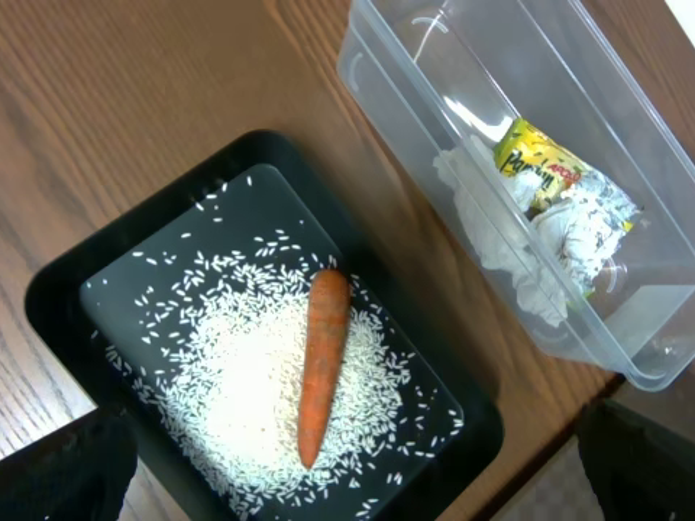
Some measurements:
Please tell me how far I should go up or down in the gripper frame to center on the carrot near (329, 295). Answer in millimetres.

down: 85mm

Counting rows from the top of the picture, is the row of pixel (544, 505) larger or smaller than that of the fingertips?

larger

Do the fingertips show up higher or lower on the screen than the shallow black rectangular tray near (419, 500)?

higher

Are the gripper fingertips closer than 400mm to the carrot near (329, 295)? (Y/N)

Y

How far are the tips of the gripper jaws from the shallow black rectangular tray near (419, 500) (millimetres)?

273mm

